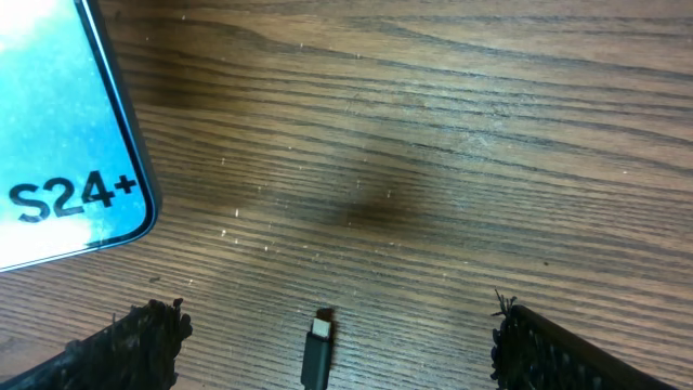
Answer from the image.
Could you work out the full three-part move from my fingertips to the charger at [317, 355]?
A) left: 11 millimetres, up: 49 millimetres and forward: 31 millimetres
B) left: 11 millimetres, down: 49 millimetres and forward: 31 millimetres
B

